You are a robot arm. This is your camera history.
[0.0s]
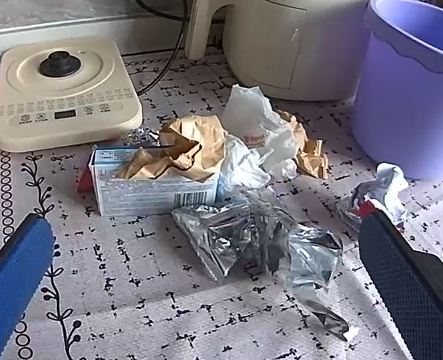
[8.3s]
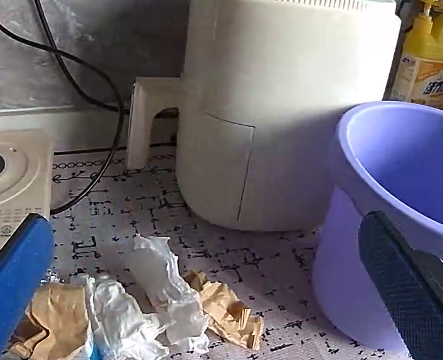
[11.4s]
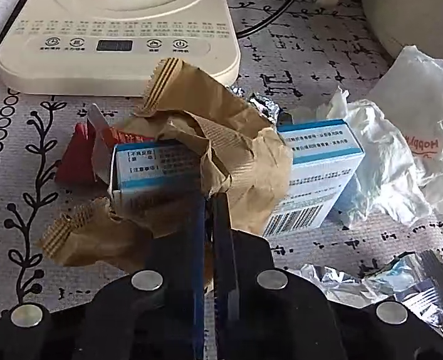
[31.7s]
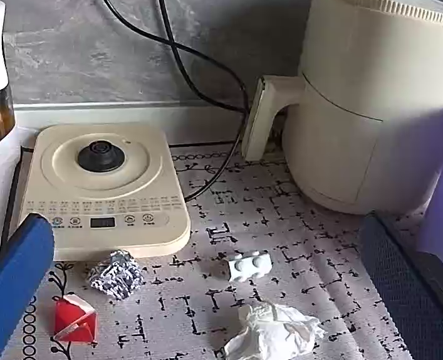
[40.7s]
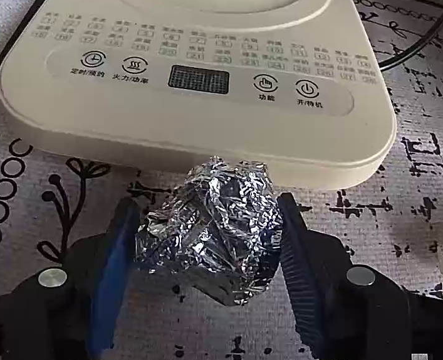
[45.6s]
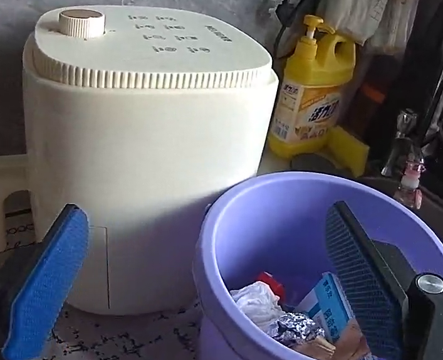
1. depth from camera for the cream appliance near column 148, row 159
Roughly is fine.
about 254 mm
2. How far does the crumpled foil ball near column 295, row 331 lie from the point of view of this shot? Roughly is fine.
about 264 mm
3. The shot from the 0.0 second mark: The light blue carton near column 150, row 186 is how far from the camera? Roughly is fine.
about 320 mm
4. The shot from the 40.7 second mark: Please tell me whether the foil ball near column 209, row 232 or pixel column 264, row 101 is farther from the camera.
pixel column 264, row 101
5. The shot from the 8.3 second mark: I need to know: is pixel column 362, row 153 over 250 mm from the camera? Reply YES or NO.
YES
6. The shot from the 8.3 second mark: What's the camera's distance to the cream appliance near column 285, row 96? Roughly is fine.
about 316 mm
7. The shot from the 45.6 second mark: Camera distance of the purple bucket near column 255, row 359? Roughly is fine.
about 196 mm
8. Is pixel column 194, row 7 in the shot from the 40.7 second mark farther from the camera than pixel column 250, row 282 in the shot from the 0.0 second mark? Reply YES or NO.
NO
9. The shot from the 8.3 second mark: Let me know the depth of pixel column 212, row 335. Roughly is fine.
about 314 mm
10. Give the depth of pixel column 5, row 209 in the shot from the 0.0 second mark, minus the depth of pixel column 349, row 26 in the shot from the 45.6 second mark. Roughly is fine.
-236 mm
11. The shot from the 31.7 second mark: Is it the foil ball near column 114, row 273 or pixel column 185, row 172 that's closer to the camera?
the foil ball near column 114, row 273
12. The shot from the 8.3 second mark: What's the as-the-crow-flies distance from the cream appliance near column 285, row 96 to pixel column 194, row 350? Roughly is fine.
about 227 mm
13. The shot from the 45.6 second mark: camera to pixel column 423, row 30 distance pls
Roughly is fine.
about 635 mm
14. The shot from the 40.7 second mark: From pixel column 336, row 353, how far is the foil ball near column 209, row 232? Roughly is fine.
about 47 mm
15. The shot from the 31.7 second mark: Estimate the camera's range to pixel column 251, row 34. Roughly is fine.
about 507 mm
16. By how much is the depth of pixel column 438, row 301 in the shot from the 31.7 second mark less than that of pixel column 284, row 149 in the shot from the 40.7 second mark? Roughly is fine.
62 mm
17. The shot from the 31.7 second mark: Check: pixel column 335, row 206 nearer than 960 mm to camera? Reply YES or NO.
YES
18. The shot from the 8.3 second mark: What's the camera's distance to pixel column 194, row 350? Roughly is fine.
about 301 mm
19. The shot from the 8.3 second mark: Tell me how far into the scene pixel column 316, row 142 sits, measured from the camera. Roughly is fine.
about 346 mm
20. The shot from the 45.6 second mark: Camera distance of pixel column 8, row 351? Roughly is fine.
about 64 mm
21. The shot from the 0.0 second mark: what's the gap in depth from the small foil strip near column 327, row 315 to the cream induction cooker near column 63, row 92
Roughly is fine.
about 128 mm
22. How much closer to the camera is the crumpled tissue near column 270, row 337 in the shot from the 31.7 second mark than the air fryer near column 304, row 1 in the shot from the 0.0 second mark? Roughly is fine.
108 mm
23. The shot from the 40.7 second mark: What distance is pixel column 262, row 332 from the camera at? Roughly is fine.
about 128 mm
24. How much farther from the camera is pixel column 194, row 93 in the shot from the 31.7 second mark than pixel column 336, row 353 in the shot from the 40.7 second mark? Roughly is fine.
446 mm
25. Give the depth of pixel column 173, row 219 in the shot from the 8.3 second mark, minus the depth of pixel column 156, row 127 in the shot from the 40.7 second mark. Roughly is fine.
290 mm
